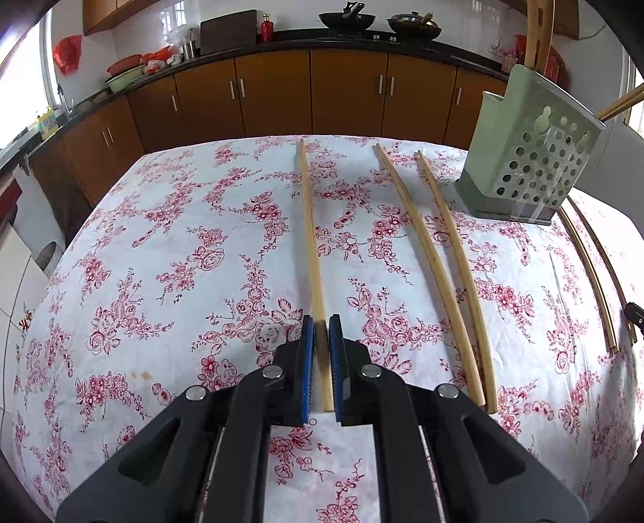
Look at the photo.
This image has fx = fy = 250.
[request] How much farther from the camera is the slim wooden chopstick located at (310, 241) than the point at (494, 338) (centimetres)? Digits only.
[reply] 4.8
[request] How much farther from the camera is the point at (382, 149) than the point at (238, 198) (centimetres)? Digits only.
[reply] 4.8
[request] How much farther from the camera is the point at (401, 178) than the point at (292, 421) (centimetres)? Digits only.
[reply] 15.7
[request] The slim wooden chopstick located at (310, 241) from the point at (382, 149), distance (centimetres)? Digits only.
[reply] 15.6
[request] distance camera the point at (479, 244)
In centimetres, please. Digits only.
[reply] 17.0
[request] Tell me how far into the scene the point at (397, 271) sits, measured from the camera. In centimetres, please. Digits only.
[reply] 15.4
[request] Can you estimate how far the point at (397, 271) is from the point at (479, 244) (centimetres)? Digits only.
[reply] 8.2
